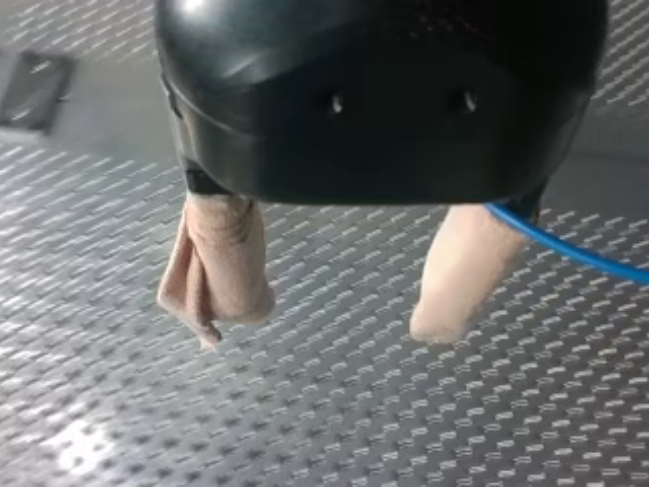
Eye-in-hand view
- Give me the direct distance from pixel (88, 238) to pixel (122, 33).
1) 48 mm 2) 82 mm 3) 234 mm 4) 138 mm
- 3
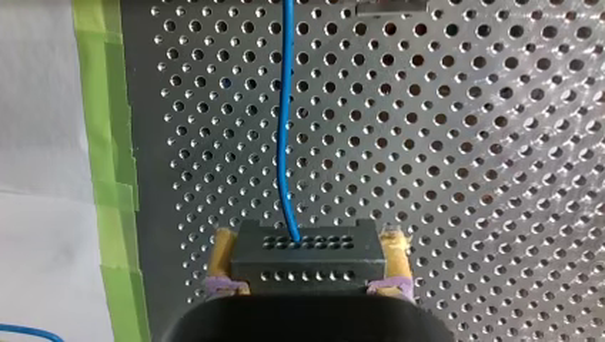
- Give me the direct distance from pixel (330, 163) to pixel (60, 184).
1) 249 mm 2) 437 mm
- 1
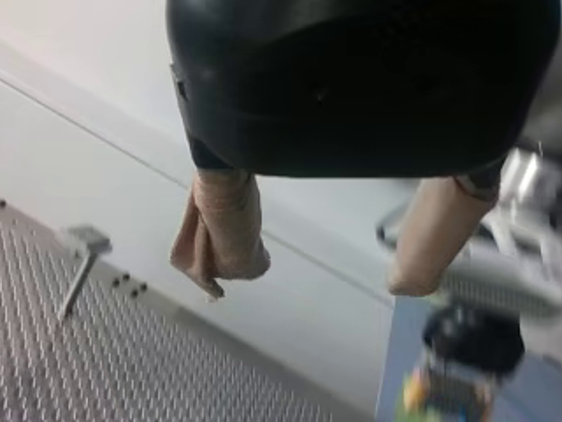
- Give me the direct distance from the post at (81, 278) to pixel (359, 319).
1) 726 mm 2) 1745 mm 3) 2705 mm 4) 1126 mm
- 1
